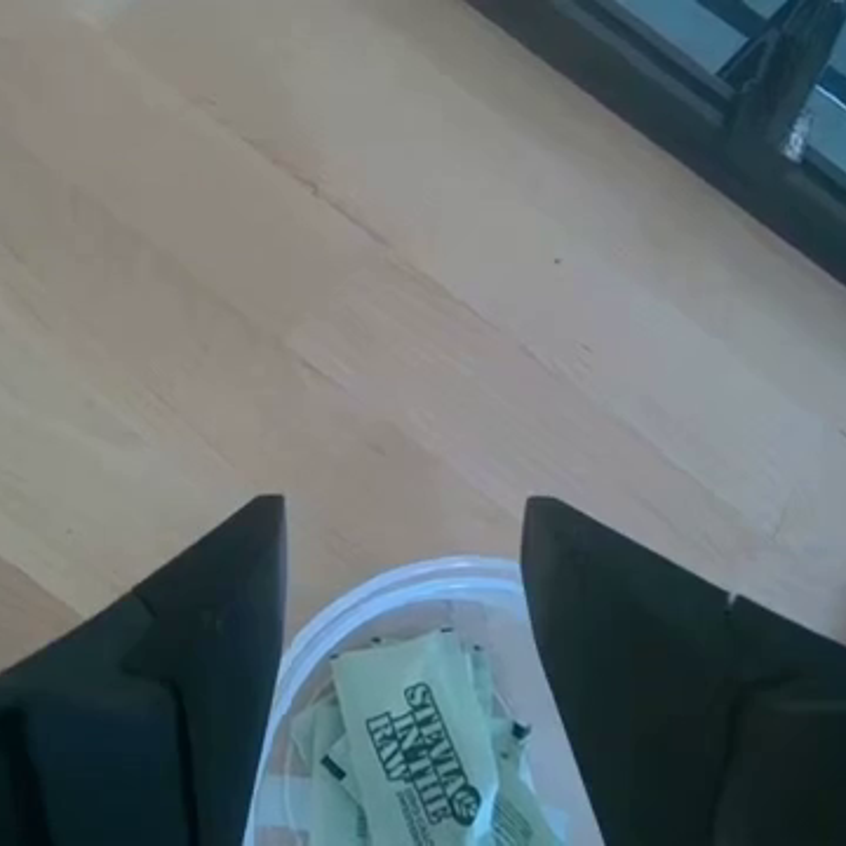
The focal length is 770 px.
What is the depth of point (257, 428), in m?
0.221
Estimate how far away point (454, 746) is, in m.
0.182
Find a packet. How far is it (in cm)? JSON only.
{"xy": [405, 685], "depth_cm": 18.8}
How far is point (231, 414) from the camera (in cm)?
22.1
